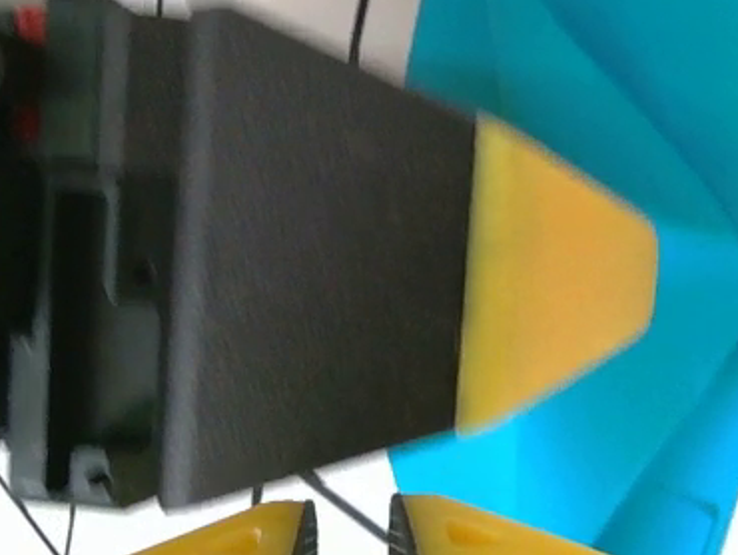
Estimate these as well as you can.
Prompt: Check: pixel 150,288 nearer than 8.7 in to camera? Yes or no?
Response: Yes.

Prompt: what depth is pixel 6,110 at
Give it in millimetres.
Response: 93

